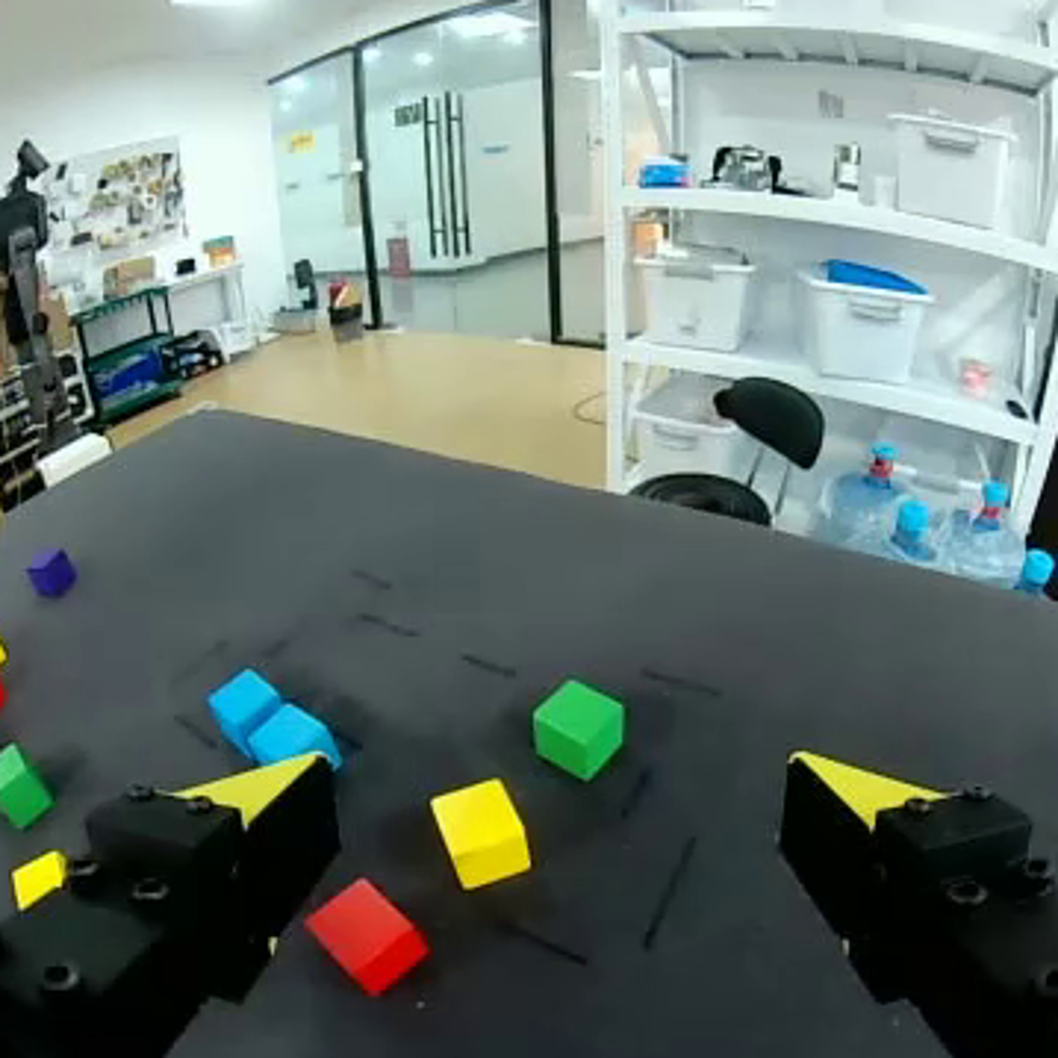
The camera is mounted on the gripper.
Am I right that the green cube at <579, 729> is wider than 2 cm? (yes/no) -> Yes
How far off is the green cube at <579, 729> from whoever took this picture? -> About 26.4 cm
